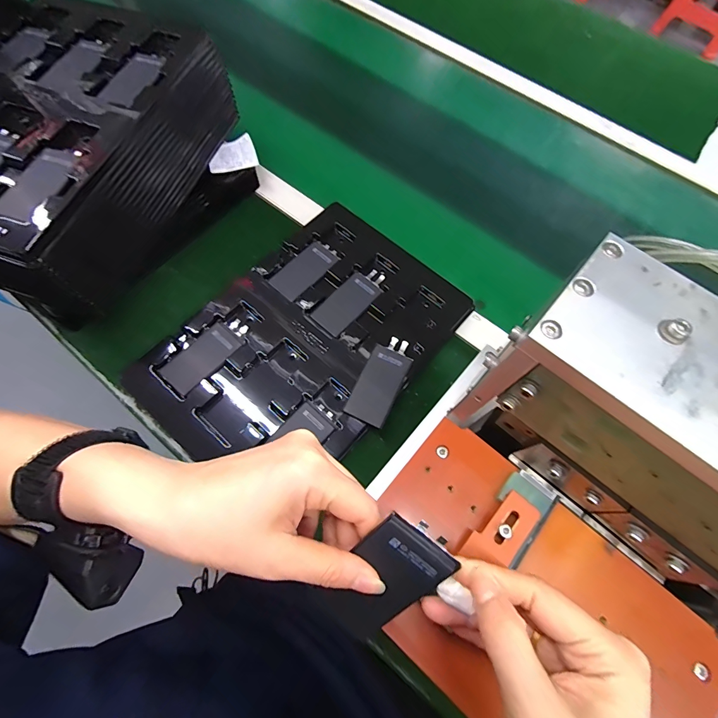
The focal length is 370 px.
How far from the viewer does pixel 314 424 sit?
38.3 centimetres

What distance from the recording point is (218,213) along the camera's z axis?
19.71 inches

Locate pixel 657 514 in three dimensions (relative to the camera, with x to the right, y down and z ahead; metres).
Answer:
(0.157, 0.082, 0.196)

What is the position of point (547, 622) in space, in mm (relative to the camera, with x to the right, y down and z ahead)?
(85, 119, 169)

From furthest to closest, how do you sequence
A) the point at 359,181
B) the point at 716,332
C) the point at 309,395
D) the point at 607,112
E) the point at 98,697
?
the point at 607,112
the point at 359,181
the point at 309,395
the point at 98,697
the point at 716,332

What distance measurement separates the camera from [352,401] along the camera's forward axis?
0.383m

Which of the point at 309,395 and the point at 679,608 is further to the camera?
the point at 309,395

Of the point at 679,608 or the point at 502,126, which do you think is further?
the point at 502,126

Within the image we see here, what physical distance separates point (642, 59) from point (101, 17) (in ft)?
2.982

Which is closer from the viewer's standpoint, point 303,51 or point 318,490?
point 318,490

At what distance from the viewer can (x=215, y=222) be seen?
0.500 meters

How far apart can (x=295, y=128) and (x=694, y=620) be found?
74.2cm

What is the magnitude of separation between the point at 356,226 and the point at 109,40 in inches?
13.30

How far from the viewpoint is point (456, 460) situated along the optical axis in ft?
0.902

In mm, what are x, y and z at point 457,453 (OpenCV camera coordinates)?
(73, 70, 276)

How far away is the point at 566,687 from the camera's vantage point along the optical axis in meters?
0.155

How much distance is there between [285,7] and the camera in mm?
873

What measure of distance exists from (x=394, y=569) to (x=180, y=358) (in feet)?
1.037

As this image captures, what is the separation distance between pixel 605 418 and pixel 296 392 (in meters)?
0.280

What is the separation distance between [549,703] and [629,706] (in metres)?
0.030

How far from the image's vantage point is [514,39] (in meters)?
0.808

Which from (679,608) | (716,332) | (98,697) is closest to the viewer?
(716,332)

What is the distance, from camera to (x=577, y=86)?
29.19 inches
